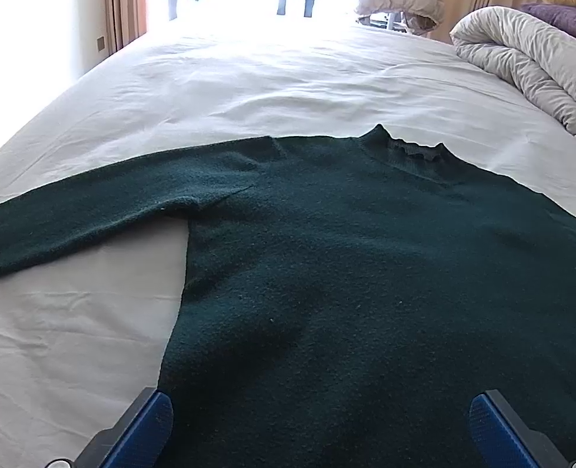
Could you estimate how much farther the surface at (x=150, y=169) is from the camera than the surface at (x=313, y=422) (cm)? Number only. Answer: 22.4
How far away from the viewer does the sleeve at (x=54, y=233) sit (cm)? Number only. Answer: 34.8
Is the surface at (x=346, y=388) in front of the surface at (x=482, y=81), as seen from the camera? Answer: yes
